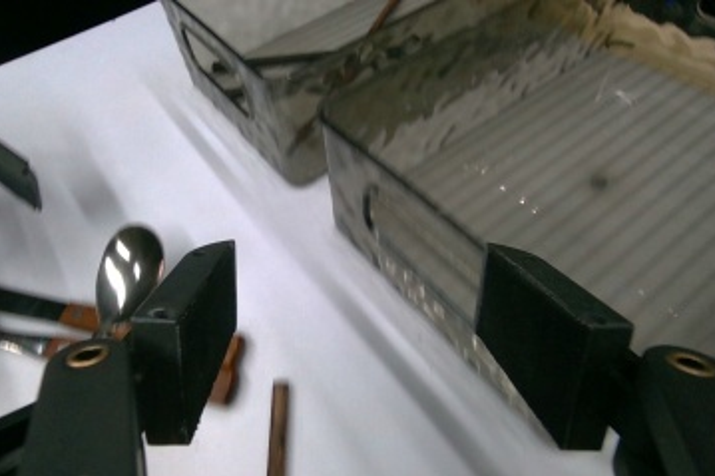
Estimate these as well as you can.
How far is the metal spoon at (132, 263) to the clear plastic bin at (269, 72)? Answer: 190 millimetres
